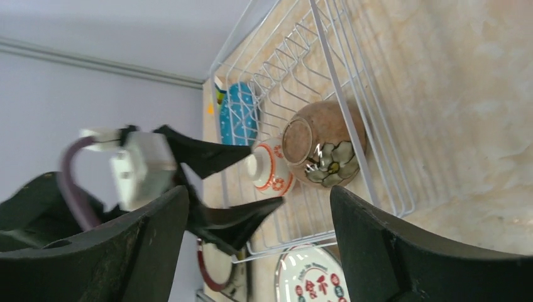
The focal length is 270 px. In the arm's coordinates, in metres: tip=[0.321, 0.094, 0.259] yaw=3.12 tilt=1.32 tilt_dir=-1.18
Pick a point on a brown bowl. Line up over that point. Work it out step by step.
Brown bowl: at (317, 147)
Where the gripper would land: (460, 200)
Error right in the picture ≈ -0.114 m
Error up in the picture ≈ 0.068 m
Picture right, in the arm's axes = (cos(yaw), sin(yaw)) = (cos(3.12), sin(3.12)) = (-1.000, 0.022)
Picture up, in the arm's axes = (-sin(yaw), cos(yaw)) = (-0.022, -1.000)
Move = error right * picture right + error up * picture up = -0.114 * (-1.000, 0.022) + 0.068 * (-0.022, -1.000) = (0.113, -0.071) m
New position = tip + move = (0.321, 0.094) + (0.113, -0.071) = (0.434, 0.023) m
Distance to move = sqrt(0.113^2 + (-0.071)^2) = 0.133 m
Lined up before the move (within 0.02 m)? 0.133 >= 0.02, so no
